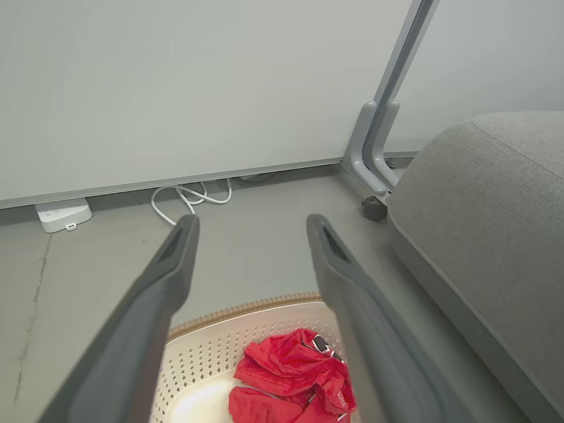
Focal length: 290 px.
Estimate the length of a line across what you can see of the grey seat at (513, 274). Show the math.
True size: about 44.0 cm
Edge pixels: (513, 113), (513, 399)
Size in the image = 399 - 113 = 286 px
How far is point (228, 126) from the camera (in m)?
0.602
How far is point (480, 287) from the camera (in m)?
0.415
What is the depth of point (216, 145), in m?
0.621
